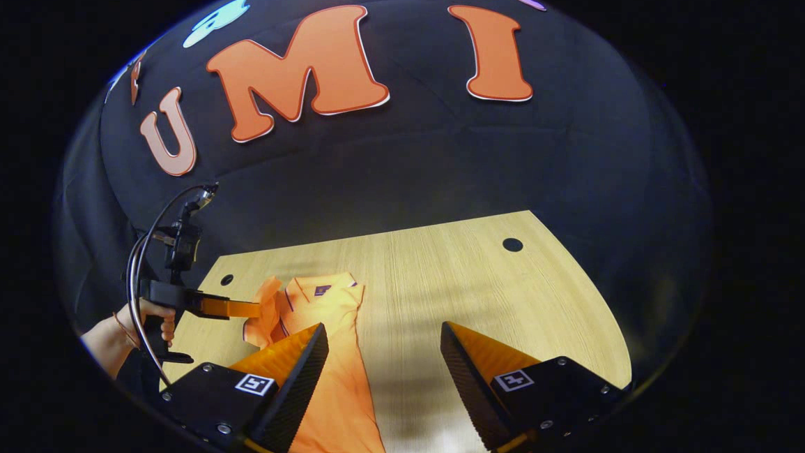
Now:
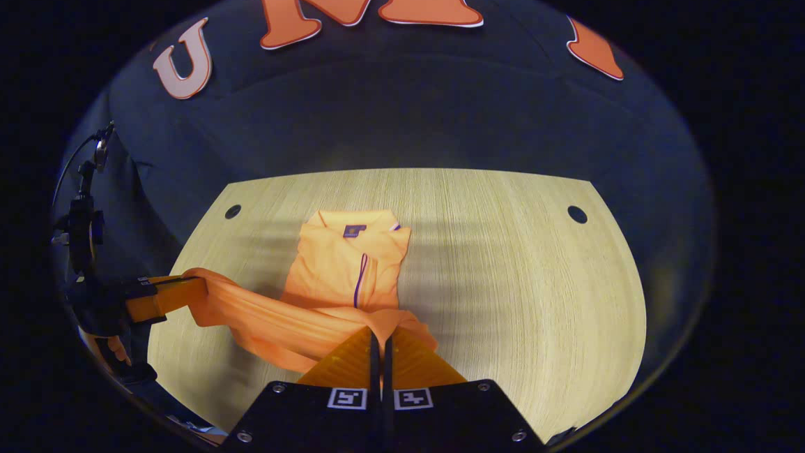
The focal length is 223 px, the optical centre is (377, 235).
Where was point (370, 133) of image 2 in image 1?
[326, 212]
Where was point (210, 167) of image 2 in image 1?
[203, 241]
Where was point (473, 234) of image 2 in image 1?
[414, 281]
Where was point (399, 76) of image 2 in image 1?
[337, 164]
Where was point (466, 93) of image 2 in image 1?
[390, 168]
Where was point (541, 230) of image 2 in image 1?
[476, 266]
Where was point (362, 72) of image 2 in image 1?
[310, 164]
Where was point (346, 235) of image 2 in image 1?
[316, 294]
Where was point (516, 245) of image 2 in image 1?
[452, 283]
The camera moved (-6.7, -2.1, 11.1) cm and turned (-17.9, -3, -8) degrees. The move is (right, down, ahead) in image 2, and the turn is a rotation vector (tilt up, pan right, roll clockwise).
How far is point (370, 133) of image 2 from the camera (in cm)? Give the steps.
In image 1: (326, 212)
Lens distortion: too large to triangulate
Estimated depth ≈ 41.3 cm
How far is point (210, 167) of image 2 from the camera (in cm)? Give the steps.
In image 1: (203, 241)
Lens distortion: too large to triangulate
Estimated depth ≈ 51.7 cm
